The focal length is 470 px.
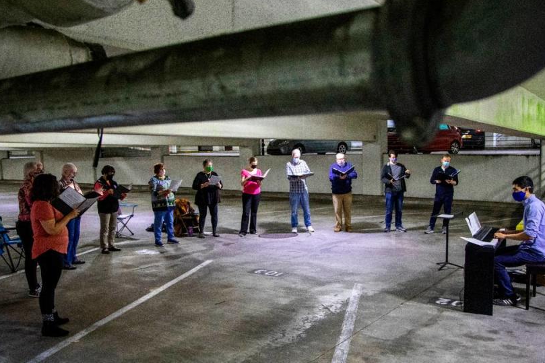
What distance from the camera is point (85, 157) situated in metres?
29.2

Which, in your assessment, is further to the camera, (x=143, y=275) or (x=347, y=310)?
(x=143, y=275)

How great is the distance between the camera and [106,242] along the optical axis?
9900 millimetres

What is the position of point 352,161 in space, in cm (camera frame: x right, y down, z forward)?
(336, -82, 1980)

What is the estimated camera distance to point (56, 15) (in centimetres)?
275

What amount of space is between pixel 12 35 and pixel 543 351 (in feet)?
17.7

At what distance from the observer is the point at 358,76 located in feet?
5.13

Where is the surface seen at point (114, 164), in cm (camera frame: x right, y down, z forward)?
(-908, -96, 2764)

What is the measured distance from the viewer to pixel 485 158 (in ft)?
54.6

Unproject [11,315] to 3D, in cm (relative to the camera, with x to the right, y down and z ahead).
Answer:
(-325, 167, 599)

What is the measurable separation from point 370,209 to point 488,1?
15.3 metres

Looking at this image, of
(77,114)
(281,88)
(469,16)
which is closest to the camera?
(469,16)

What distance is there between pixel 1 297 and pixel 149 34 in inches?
190

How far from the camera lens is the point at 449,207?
11.5 m

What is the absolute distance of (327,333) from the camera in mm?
5116

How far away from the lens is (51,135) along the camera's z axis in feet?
50.4

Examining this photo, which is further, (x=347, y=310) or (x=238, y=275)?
(x=238, y=275)

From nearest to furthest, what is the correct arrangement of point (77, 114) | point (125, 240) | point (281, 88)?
point (281, 88)
point (77, 114)
point (125, 240)

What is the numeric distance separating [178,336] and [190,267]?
3.22m

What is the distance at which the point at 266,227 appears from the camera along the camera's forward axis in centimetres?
1251

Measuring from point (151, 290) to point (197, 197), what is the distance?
429 cm

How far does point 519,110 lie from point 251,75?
11580 mm

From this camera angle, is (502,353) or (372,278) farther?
(372,278)
